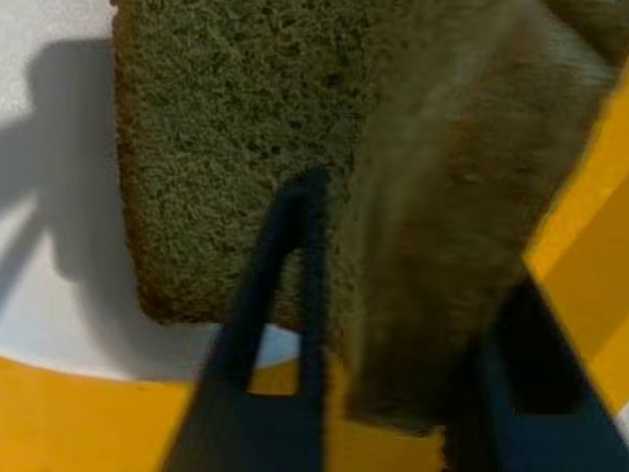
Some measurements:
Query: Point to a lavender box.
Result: not in view
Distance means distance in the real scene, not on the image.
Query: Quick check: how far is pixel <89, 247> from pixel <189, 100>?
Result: 0.051 m
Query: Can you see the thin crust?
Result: yes
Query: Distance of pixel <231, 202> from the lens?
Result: 0.146 m
